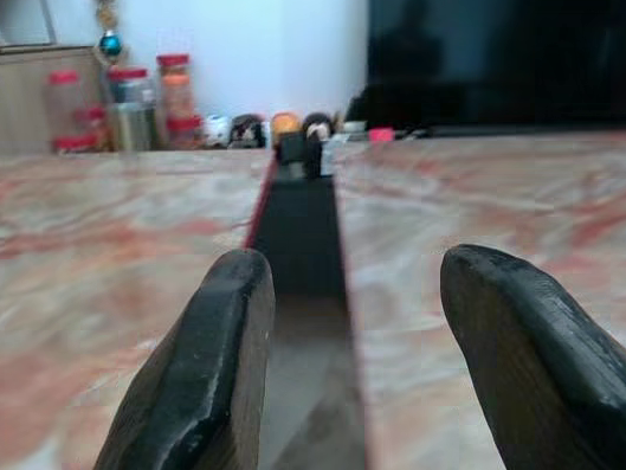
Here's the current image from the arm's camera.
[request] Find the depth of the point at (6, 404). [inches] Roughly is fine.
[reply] 10 inches
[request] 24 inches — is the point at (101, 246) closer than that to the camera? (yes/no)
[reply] yes
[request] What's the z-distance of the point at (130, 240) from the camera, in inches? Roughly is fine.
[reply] 18 inches
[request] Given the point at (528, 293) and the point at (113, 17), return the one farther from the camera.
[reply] the point at (113, 17)
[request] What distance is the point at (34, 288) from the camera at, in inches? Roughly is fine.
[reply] 15 inches
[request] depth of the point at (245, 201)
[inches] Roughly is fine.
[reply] 22 inches
